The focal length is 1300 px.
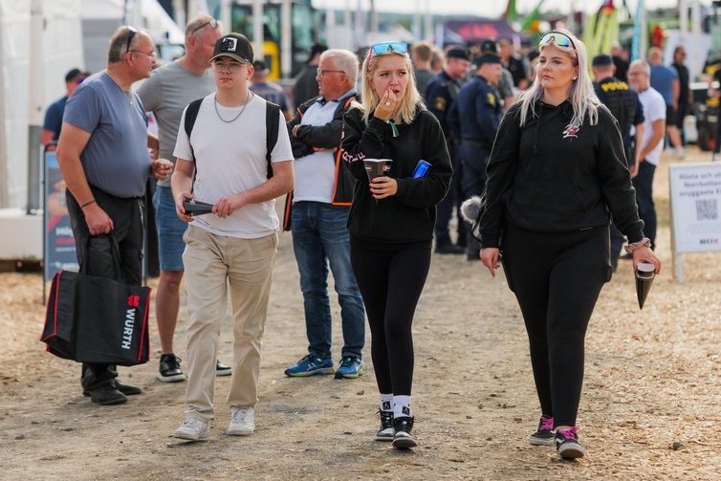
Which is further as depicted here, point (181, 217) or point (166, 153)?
point (166, 153)

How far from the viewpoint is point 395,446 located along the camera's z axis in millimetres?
6001

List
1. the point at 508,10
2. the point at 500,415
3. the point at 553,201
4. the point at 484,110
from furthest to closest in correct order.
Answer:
the point at 508,10 > the point at 484,110 > the point at 500,415 > the point at 553,201

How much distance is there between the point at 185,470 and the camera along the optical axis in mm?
5760

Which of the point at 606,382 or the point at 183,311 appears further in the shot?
the point at 183,311

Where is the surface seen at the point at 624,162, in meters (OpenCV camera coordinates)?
(1.18, -0.35, 5.81)

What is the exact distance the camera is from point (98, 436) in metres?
6.56

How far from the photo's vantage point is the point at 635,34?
2837cm

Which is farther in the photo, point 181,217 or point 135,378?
point 135,378

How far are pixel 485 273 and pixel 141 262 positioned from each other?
555cm

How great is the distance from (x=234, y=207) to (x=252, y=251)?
0.30 metres

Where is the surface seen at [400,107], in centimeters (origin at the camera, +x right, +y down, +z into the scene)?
(19, -63, 614)

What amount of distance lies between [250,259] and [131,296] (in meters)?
1.11

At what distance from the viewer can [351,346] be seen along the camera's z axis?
786 cm

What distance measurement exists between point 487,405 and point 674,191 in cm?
569

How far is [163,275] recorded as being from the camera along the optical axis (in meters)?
7.92

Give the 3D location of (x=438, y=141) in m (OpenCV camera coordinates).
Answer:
(0.37, -0.47, 6.19)

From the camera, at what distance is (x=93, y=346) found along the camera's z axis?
7.17m

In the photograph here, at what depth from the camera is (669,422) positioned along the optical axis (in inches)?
260

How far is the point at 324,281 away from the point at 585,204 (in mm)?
2553

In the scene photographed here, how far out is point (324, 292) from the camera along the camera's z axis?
7.87 metres

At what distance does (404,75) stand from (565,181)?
0.98 metres

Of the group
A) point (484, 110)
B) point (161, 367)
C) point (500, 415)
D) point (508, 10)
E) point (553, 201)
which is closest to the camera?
point (553, 201)
